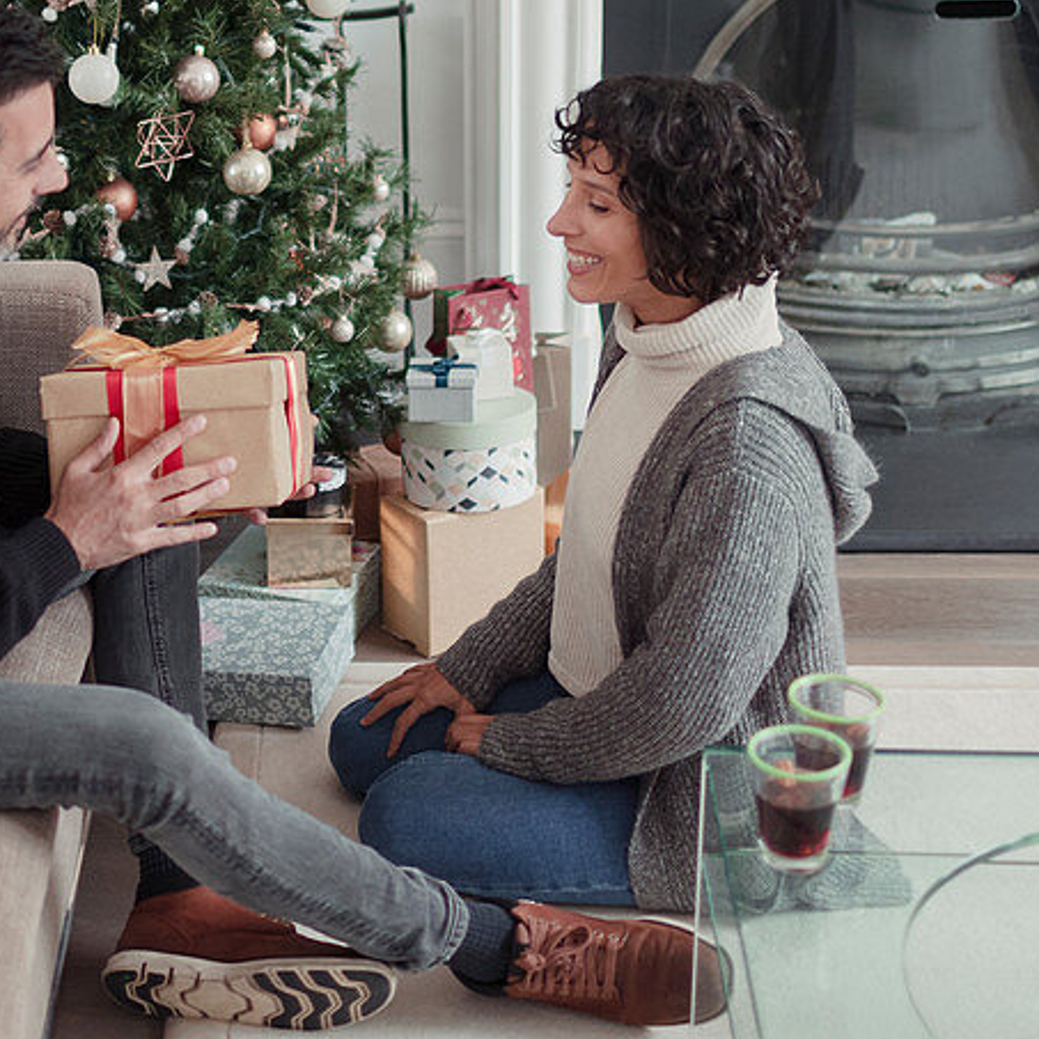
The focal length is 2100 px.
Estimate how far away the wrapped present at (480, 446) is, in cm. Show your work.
Edge pixels: (400, 450), (536, 450)
Physical span ≈ 16.9 cm
Span in the image = 536 - 400 = 136 px
Depth = focal length * physical span / span in the image = 2100 * 16.9 / 136 = 261.0 cm
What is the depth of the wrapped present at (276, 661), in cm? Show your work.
Edge pixels: (201, 653), (354, 653)
Physical span ≈ 18.5 cm
Span in the image = 354 - 201 = 153 px
Depth = focal length * physical span / span in the image = 2100 * 18.5 / 153 = 253.9 cm
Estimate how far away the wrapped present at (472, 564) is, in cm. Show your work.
Edge pixels: (430, 510), (430, 660)
Physical span ≈ 19.0 cm
Span in the image = 660 - 510 = 150 px
Depth = focal length * physical span / span in the image = 2100 * 19.0 / 150 = 266.0 cm
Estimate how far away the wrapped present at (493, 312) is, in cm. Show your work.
Edge pixels: (514, 280), (514, 383)
Physical span ≈ 13.3 cm
Span in the image = 383 - 280 = 103 px
Depth = focal length * physical span / span in the image = 2100 * 13.3 / 103 = 271.2 cm
